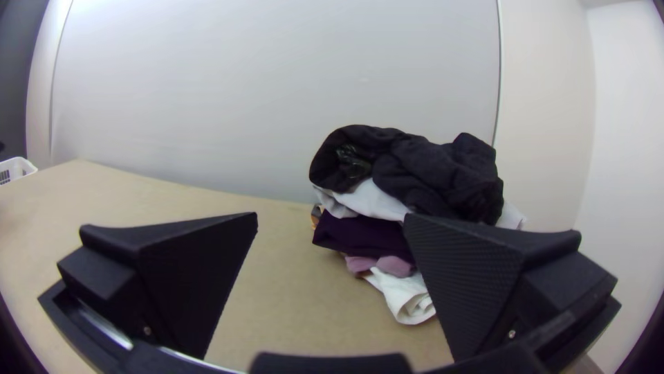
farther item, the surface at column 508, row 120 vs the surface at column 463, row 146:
the surface at column 508, row 120
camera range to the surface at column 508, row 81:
601 mm
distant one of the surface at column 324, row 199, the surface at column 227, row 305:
the surface at column 324, row 199
